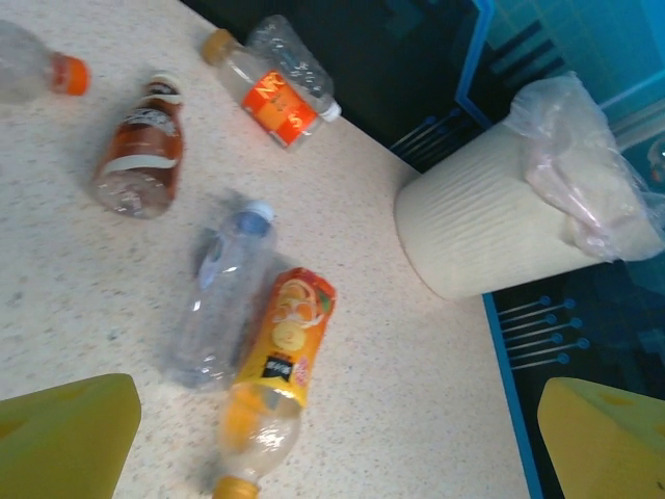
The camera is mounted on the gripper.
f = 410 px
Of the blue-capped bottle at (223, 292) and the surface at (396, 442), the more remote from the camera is the surface at (396, 442).
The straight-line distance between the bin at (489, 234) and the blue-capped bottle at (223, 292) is 36 cm.
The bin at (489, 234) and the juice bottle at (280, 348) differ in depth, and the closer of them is the juice bottle.
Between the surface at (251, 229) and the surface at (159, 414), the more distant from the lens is the surface at (251, 229).
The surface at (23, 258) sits 27 cm from the camera.
